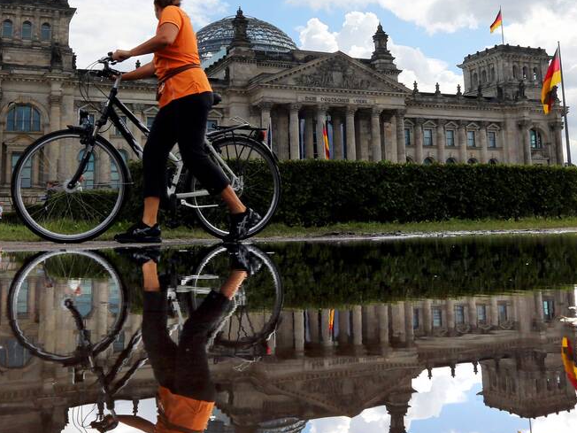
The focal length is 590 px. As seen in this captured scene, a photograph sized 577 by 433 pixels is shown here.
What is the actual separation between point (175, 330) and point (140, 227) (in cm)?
316

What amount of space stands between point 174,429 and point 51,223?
8496 millimetres

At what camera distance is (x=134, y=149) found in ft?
19.4

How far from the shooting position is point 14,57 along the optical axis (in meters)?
45.5

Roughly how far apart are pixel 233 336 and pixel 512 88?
73009mm

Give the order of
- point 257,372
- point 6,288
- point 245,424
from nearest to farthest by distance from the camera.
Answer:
1. point 245,424
2. point 257,372
3. point 6,288

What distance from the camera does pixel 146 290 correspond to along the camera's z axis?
134 inches

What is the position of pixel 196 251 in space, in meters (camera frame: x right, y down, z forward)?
(-1.01, 0.39, 6.49)

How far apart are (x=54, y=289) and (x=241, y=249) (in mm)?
2974

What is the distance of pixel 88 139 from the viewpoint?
18.5ft

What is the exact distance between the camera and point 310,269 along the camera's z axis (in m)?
4.78

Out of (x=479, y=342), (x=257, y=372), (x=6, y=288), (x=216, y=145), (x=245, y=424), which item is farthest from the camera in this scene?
(x=216, y=145)

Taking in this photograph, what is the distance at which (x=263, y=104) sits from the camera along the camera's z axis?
49752 mm

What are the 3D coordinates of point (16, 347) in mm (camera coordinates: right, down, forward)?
(-933, 449, 1988)

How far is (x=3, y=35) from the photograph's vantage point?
45.6m

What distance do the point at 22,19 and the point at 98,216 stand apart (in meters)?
46.3

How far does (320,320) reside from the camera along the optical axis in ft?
8.32

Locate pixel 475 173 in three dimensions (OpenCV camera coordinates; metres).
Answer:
(6.37, -1.48, 20.69)

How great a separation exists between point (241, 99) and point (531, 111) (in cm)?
3077

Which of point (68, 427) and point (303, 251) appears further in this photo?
point (303, 251)

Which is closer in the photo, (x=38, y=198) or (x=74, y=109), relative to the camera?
(x=38, y=198)

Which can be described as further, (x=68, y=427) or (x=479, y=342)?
(x=479, y=342)

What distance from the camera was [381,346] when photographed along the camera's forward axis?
2055 millimetres
